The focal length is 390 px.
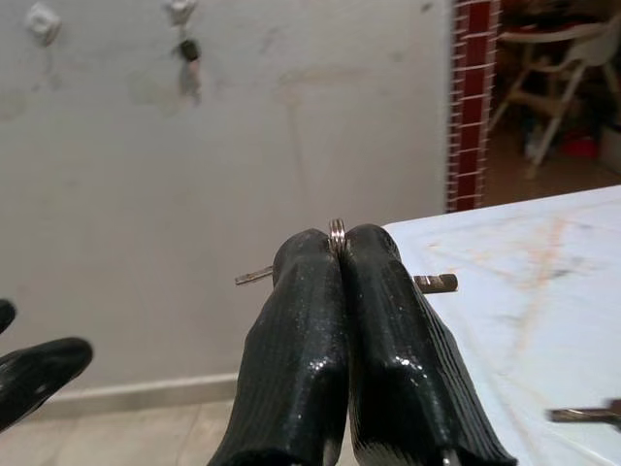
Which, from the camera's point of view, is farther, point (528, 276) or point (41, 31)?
point (41, 31)

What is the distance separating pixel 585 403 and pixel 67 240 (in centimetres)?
95.6

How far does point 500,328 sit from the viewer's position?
10.28 inches

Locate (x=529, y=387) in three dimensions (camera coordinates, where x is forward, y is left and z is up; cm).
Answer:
(22.1, -12.5, -9.1)

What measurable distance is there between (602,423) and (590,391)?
0.063 feet

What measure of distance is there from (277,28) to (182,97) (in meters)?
0.226

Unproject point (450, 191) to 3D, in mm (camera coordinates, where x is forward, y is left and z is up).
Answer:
(801, -289, 73)

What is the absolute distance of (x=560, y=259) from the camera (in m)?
0.313

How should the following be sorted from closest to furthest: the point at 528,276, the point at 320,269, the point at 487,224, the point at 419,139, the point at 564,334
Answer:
the point at 320,269
the point at 564,334
the point at 528,276
the point at 487,224
the point at 419,139

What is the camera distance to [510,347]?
0.248 meters

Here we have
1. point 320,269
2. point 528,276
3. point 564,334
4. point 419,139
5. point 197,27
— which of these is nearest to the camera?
point 320,269

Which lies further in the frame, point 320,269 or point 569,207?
point 569,207

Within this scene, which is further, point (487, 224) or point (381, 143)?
point (381, 143)

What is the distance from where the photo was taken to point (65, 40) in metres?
0.695

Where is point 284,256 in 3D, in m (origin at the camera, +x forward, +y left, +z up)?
(0.088, 0.006, -0.007)

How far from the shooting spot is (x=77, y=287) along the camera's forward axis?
91.6 centimetres

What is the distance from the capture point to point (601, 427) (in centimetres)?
19.7

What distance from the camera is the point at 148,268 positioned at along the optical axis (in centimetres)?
89.2

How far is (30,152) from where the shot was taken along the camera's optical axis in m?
0.806

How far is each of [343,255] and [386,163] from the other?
737mm

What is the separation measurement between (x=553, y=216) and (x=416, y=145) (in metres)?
0.437

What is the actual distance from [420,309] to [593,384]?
21.9 cm

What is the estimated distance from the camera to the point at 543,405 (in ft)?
0.692
